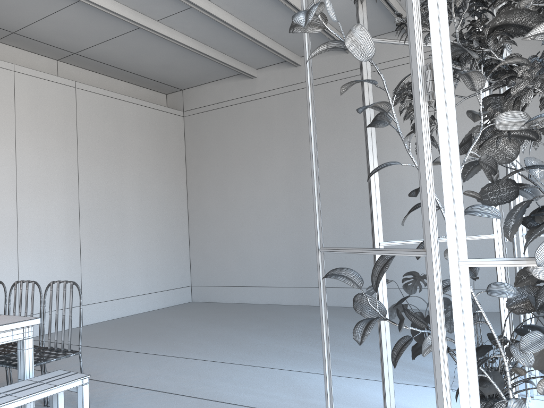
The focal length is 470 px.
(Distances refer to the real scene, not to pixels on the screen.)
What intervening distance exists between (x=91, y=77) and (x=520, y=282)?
7891 millimetres

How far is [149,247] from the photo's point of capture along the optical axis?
859 centimetres

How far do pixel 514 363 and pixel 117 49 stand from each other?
7.09m

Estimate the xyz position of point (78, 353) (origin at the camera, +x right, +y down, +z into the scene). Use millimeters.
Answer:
(-1408, 1088, 3426)

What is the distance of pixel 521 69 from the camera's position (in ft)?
6.55

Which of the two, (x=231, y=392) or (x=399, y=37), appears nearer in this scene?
(x=231, y=392)

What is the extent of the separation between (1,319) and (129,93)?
22.1ft

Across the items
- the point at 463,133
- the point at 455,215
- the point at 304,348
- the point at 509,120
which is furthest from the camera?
the point at 463,133

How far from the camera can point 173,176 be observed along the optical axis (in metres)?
9.28

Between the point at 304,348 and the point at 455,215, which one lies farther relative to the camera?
the point at 304,348

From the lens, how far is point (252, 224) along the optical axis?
28.6 feet

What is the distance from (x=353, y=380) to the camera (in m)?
3.92

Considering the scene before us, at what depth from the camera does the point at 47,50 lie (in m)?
7.39

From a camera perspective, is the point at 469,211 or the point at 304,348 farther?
the point at 304,348

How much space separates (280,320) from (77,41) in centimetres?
517

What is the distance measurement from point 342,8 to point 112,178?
4579 millimetres

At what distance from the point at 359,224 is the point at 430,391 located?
4.21 metres

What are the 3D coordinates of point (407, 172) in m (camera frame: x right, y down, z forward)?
(2.08, -0.48, 7.24)

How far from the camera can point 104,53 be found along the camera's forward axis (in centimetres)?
766

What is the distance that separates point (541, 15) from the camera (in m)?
2.06

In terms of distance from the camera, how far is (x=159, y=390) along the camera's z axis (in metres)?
3.94

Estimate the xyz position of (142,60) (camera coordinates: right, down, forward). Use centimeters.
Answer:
(-220, -244, 802)

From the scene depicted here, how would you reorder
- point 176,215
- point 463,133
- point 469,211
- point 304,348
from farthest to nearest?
point 176,215 > point 463,133 > point 304,348 > point 469,211
